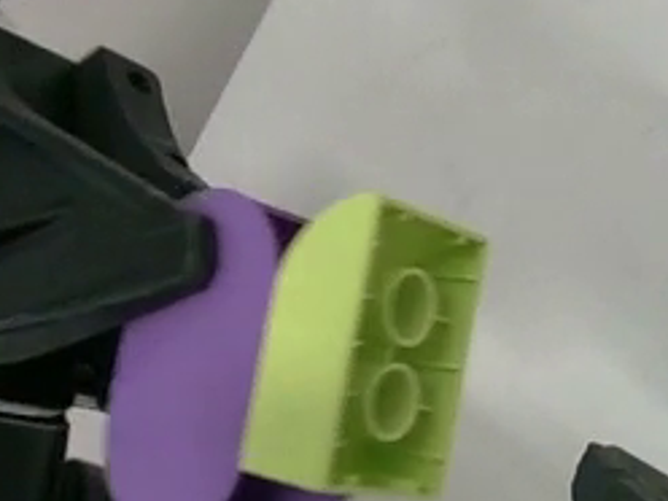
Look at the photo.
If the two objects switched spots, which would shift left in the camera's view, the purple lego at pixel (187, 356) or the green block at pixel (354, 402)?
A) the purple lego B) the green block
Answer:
B
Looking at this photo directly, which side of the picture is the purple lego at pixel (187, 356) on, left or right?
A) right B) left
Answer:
B
